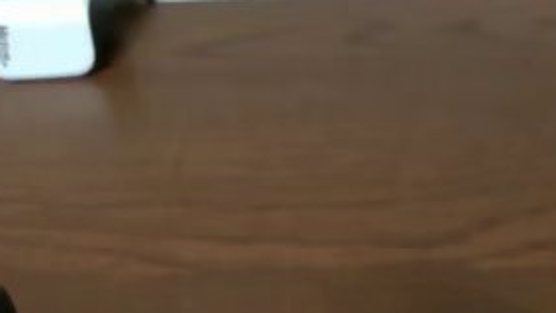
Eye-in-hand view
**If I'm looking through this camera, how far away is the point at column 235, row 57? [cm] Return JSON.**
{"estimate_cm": 51.1}

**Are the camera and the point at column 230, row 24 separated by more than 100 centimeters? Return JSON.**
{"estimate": false}

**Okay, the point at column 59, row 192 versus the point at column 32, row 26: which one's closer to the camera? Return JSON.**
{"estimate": "point at column 59, row 192"}

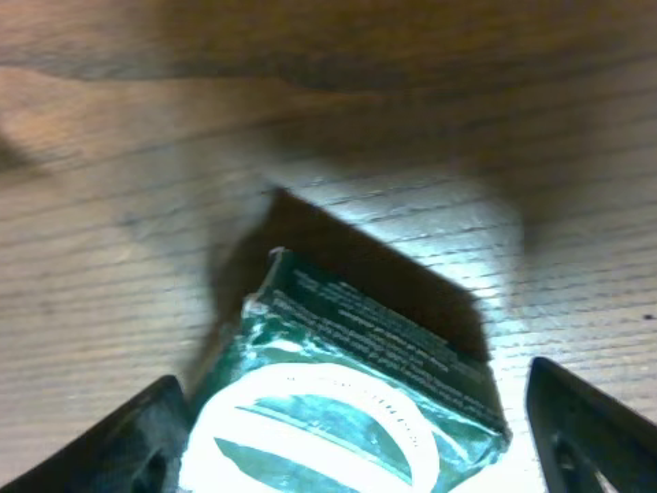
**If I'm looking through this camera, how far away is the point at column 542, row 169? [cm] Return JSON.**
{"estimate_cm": 9.1}

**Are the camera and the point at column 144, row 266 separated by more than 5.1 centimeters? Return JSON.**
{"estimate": true}

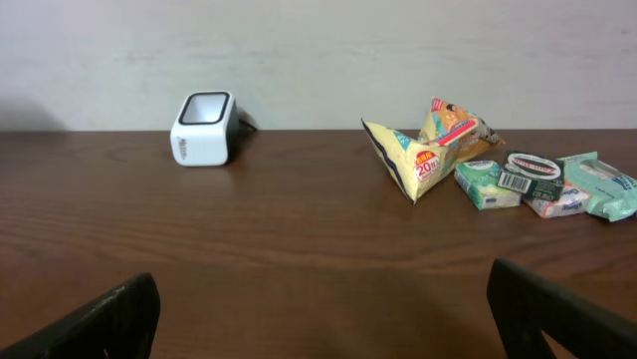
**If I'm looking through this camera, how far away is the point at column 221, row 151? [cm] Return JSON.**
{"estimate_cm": 48.3}

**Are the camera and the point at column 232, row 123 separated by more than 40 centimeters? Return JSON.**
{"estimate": true}

